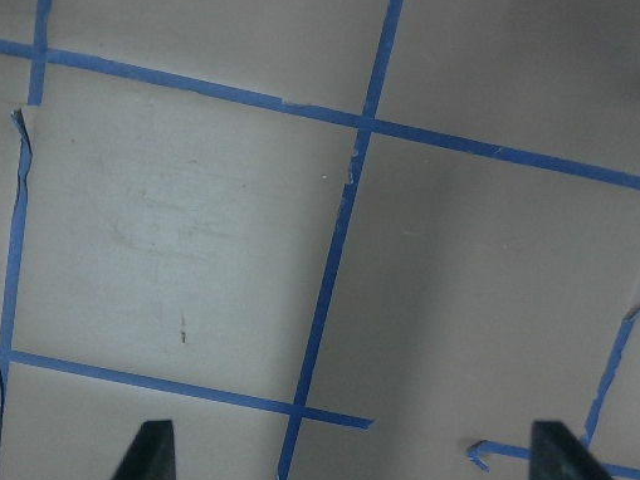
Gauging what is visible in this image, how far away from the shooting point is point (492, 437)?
0.49 metres

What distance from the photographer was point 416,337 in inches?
18.55

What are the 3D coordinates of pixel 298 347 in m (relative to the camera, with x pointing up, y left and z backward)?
(-0.086, 0.017, -0.470)

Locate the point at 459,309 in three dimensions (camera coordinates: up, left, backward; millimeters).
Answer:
(-55, -110, -467)

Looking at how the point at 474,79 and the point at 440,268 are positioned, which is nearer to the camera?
the point at 474,79

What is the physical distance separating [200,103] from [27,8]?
13.7cm

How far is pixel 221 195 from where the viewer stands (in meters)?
0.44

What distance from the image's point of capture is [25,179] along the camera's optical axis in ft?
1.41

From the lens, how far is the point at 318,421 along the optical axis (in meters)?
0.49

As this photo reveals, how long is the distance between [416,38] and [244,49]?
123mm

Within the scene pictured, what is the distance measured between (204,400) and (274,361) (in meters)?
0.07

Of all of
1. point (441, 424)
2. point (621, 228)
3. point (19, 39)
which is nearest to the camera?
point (19, 39)

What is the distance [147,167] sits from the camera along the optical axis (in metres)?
0.43

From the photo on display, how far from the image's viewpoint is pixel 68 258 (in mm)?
446

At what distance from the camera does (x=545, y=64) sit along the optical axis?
423 millimetres

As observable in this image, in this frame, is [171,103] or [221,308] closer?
[171,103]

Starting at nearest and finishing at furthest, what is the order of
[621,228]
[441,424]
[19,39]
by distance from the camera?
[19,39] → [621,228] → [441,424]

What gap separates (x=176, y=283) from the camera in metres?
0.45

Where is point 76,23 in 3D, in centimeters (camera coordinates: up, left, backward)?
(15.4, 17.3, -40.5)

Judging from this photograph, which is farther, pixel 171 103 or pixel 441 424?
pixel 441 424

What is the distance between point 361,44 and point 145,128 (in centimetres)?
16.9

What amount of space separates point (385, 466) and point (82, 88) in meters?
0.39

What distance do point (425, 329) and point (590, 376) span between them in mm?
142
